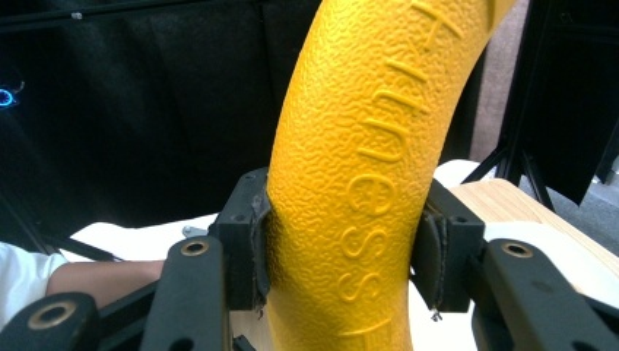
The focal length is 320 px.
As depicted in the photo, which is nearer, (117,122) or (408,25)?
(408,25)

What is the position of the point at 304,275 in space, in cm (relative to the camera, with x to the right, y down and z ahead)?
(-0.1, 2.5, 8.0)

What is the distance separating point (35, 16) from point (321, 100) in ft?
4.053

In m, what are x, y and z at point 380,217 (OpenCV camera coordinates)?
(0.017, 0.010, 0.075)

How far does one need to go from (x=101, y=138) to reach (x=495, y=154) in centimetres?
163.4

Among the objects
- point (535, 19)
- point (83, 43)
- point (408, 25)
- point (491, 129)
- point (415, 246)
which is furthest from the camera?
point (491, 129)

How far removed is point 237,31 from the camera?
1.077 meters

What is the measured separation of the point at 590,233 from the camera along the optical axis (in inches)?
52.35

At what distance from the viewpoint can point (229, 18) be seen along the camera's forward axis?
105.0 centimetres

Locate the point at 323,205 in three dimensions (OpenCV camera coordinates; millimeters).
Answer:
(3, 7, 75)

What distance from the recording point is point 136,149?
1.227 metres

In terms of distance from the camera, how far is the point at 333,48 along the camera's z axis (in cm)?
7.0

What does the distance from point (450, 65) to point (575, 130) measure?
4.760ft

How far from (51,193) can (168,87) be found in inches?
27.97

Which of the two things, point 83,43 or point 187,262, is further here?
point 83,43

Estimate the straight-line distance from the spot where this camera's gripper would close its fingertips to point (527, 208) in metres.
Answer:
0.600

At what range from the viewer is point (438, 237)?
2.99 inches

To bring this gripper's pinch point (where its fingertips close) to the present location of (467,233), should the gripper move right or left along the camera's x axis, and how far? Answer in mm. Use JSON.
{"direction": "right", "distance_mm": 28}

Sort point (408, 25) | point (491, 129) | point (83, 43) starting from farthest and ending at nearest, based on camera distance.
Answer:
point (491, 129) → point (83, 43) → point (408, 25)

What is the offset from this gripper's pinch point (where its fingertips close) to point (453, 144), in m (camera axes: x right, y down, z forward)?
(0.693, -0.158, 1.428)

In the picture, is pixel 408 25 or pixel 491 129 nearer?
pixel 408 25

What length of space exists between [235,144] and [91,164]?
1.888 ft

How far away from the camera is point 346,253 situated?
0.076m

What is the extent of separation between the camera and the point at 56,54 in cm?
102.4

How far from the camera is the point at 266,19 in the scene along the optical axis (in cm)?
107.8

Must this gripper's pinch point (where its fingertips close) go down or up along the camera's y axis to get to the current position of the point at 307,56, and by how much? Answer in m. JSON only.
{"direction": "up", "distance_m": 0.035}

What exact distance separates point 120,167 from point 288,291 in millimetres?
1398
